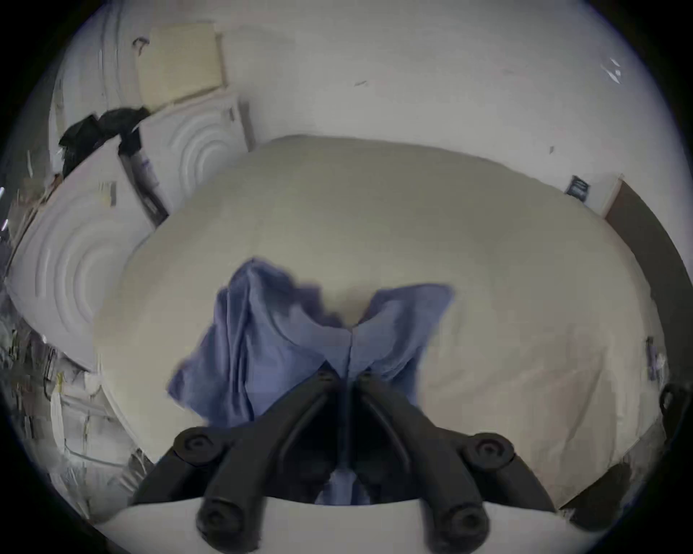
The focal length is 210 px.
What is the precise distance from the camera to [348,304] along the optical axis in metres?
0.26

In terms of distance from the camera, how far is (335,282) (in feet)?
0.94

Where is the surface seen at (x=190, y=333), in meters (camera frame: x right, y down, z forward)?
(-0.236, 0.084, 0.242)

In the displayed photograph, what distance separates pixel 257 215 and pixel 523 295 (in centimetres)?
52.3

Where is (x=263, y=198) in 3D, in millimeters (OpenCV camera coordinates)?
(-199, -189, 440)

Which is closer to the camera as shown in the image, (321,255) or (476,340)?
(476,340)

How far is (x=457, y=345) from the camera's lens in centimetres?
22.0

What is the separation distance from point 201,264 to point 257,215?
0.16 meters

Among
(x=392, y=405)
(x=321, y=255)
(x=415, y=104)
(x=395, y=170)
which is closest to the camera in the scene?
(x=392, y=405)

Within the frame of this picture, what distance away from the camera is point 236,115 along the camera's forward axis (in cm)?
69.5

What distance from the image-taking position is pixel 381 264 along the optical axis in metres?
0.30

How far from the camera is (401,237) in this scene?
1.100ft

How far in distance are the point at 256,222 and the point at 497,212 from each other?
0.56 m

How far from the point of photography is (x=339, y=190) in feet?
1.45

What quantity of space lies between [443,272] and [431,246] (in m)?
0.06

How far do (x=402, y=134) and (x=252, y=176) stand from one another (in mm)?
689

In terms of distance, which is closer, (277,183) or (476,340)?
(476,340)

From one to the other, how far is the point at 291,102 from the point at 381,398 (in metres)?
1.17

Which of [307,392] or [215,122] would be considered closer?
[307,392]

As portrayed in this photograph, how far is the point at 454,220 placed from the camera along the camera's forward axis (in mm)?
365

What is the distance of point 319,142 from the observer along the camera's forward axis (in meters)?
0.75

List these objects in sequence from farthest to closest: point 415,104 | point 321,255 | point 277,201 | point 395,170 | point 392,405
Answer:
point 415,104, point 395,170, point 277,201, point 321,255, point 392,405

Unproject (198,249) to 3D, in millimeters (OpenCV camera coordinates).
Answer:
(-306, -58, 349)
